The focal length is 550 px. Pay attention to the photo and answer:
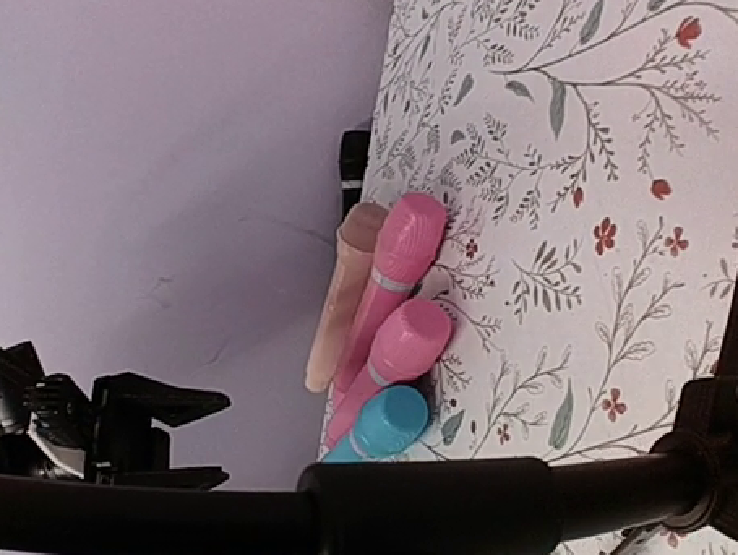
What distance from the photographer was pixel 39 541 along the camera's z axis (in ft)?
0.191

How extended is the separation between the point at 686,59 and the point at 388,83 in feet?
1.358

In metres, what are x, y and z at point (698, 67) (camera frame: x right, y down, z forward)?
(0.141, -0.092, 0.197)

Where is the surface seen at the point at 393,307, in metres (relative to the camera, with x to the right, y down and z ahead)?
(0.018, 0.022, 0.412)

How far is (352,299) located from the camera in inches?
20.73

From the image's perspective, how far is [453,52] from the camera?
43.7 centimetres

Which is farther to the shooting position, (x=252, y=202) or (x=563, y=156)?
(x=252, y=202)

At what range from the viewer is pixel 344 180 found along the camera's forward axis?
667 mm

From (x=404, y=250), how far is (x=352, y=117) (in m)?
0.350

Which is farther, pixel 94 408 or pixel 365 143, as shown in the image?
pixel 365 143

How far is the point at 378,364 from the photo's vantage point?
390mm

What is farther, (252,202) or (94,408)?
(252,202)

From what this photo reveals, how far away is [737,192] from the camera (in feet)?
0.578

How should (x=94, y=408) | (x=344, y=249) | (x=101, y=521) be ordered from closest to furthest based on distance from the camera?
1. (x=101, y=521)
2. (x=94, y=408)
3. (x=344, y=249)

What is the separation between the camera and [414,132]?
0.493 metres

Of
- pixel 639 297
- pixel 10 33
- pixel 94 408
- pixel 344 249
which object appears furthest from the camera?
pixel 10 33

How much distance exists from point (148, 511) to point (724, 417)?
4.41 inches

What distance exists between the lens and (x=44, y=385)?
0.287m

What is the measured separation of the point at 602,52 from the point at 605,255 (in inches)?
4.36

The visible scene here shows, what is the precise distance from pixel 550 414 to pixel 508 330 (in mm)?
63

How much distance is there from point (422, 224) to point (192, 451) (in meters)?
0.442

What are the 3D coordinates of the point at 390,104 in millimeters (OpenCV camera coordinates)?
(23, -184, 572)

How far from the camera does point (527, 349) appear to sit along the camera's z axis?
29.1 centimetres
